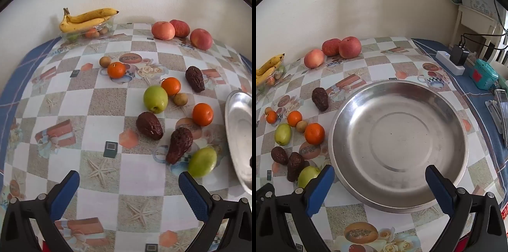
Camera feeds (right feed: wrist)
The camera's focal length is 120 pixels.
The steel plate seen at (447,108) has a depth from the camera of 212 mm.
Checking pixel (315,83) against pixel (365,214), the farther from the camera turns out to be pixel (315,83).
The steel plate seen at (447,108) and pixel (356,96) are 182 mm apart.
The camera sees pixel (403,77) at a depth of 287 mm.
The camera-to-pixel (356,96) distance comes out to 218 mm.
